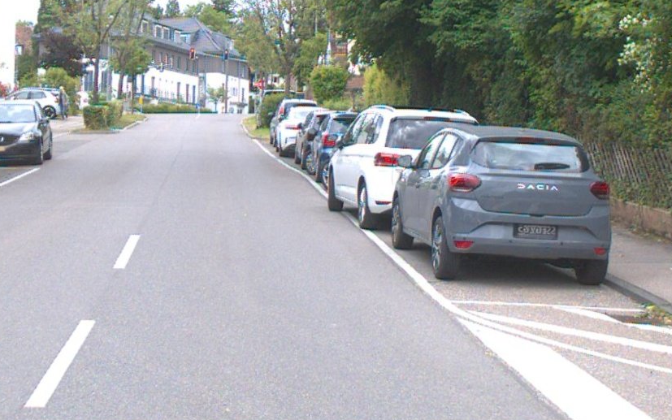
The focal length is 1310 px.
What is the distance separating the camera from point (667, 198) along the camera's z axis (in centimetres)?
1796

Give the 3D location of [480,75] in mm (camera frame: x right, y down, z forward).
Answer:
(3087, -2755, 28211)

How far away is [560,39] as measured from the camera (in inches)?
854

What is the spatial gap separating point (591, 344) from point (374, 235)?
713cm

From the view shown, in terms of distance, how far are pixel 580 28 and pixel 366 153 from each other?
4.08 m

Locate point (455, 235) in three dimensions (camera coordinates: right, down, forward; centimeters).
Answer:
(118, 23, 1323)

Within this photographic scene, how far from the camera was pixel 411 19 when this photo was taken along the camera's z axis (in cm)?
3228

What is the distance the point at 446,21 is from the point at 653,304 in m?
16.2

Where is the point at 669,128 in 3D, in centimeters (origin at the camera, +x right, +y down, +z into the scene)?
(436, -103, 1752)

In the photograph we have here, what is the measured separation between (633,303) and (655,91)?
243 inches

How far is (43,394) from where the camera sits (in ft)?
24.7

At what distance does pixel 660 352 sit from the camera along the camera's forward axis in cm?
993

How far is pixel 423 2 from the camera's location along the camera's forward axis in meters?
32.7

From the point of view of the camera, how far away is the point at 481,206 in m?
13.1

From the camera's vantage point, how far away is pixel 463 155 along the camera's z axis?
1353 centimetres

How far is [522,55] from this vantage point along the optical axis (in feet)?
84.1

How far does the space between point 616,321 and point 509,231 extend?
2.03m
